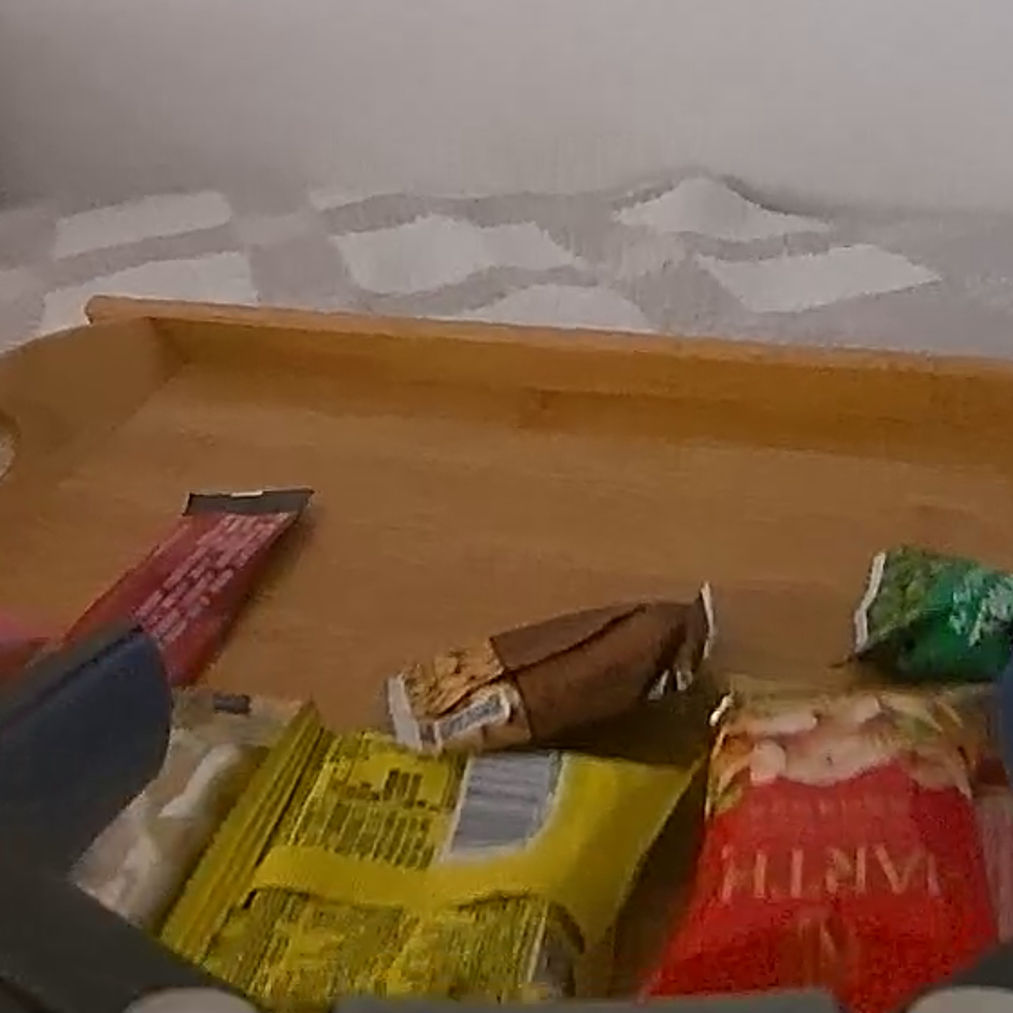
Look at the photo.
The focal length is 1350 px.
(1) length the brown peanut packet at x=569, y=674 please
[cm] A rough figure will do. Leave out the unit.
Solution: 7
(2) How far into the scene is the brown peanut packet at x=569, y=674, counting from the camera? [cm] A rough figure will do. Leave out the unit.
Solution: 25
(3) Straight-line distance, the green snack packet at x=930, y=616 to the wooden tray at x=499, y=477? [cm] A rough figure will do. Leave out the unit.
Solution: 14
